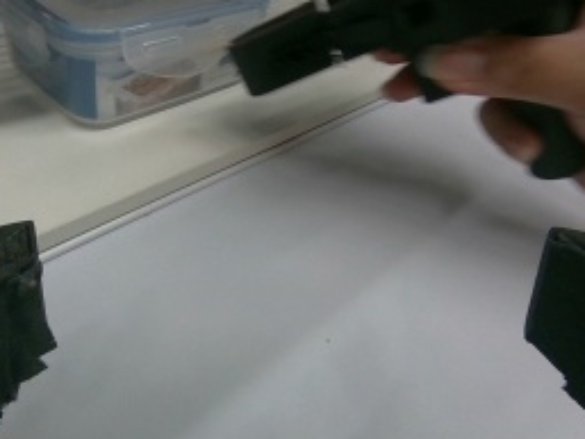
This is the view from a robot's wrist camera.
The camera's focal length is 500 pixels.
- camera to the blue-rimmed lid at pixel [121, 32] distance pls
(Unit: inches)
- 7.9 inches.
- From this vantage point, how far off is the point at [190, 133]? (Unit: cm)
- 24.6 centimeters.
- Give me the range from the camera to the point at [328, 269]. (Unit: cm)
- 21.6 centimeters.
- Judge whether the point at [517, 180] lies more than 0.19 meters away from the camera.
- Yep.
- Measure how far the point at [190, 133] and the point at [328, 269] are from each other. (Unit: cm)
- 9.8 centimeters.
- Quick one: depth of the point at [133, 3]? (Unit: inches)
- 8.7 inches.
